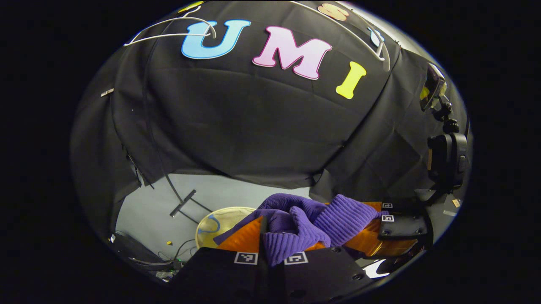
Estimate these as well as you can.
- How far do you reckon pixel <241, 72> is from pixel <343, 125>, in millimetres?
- 719 millimetres
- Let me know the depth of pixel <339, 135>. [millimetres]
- 848 millimetres
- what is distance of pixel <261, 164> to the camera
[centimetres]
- 96 centimetres
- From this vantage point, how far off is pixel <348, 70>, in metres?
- 0.52 metres
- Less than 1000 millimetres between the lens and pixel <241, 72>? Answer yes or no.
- Yes
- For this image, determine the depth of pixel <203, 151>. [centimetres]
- 81 centimetres
